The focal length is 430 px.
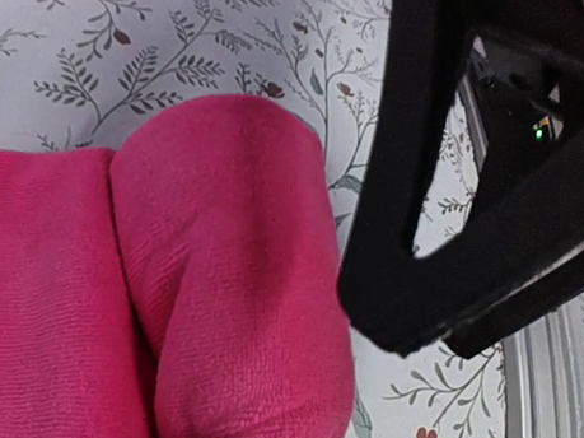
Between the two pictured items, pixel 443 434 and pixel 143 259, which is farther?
pixel 443 434

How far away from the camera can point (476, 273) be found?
0.057 meters

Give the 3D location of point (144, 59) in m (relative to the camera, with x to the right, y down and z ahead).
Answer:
(-0.066, -0.073, 0.181)

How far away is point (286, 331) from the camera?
85mm

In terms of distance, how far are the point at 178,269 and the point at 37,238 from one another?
0.047 meters

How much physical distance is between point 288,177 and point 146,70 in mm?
111

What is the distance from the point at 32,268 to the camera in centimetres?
10.2

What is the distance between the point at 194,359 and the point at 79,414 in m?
0.032

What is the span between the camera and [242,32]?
0.231 meters

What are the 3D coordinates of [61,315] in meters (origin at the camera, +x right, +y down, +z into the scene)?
(-0.057, 0.023, 0.095)

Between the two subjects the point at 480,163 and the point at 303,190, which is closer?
the point at 303,190

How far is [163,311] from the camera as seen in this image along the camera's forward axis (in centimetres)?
9.9

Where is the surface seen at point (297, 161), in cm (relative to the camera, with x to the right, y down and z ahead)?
(0.1, -1.5, 11.3)

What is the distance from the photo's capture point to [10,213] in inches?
4.24

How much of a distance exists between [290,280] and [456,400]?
12.8 centimetres

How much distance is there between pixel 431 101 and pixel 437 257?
2.4cm

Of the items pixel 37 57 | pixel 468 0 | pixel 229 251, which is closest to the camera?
pixel 468 0

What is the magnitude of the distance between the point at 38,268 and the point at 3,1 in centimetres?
14.6

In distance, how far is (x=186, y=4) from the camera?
220 mm

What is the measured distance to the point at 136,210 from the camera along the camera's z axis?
0.358ft

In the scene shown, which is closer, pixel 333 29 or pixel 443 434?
pixel 443 434

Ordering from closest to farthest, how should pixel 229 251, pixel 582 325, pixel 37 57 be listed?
pixel 229 251, pixel 37 57, pixel 582 325

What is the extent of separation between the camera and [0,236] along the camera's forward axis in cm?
10.3
